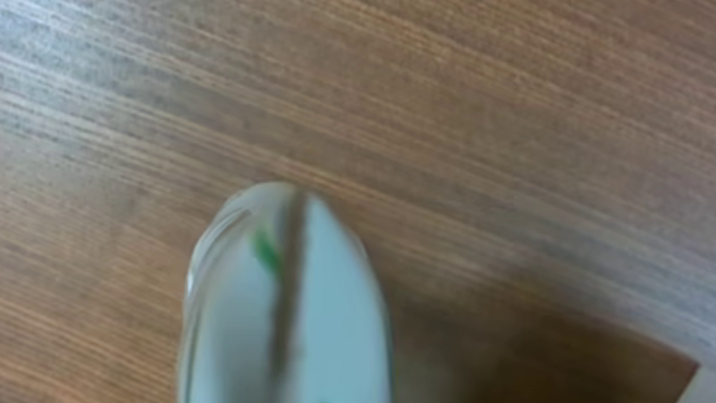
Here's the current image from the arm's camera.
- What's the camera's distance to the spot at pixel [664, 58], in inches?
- around 10.0in
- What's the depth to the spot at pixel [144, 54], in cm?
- around 21.7cm
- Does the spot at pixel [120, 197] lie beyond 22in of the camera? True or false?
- false
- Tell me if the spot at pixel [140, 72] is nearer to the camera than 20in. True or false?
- true
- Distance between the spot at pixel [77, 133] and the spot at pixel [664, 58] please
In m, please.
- around 0.241m
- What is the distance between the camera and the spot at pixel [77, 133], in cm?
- around 21.6cm
